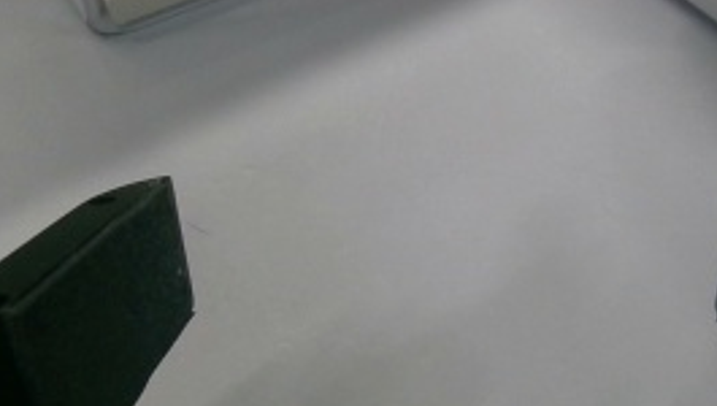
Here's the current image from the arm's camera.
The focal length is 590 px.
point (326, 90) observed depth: 18.1 cm
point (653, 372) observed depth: 13.2 cm
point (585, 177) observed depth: 16.4 cm
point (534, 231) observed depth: 15.4 cm
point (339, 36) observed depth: 19.5 cm
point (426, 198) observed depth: 15.9 cm
